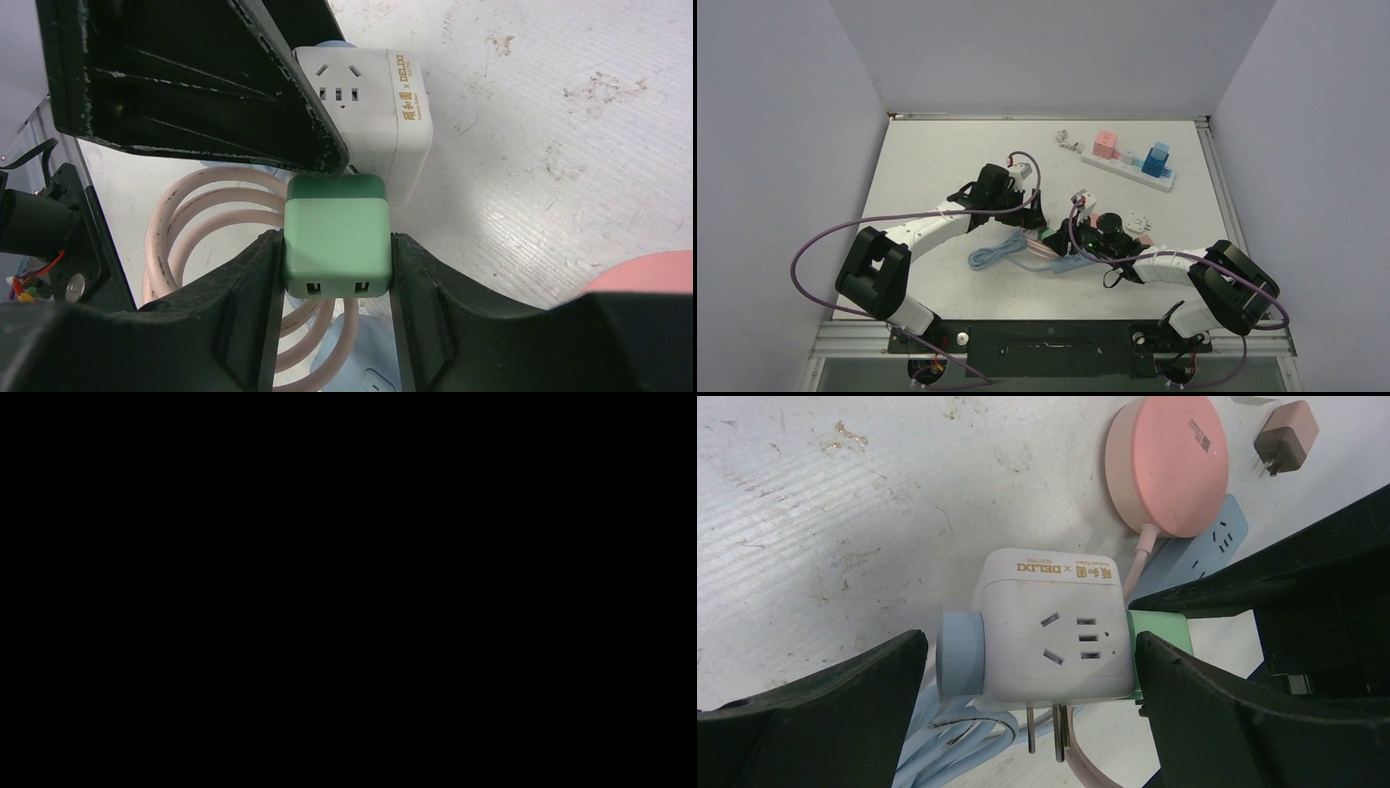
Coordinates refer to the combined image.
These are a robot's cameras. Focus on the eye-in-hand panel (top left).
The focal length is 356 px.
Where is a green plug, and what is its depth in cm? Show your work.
Pixel: (335, 217)
Edge pixels: (284, 237), (390, 235)
Size in pixels = √((390 − 284)² + (237 − 235)²) = 106 px
Real size ≈ 3.9 cm
Distance = focal length × real size ÷ size in pixels = 356 × 3.9 ÷ 106 = 13.1 cm
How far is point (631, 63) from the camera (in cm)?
19.5
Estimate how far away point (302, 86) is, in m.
0.106
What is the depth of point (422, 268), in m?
0.099
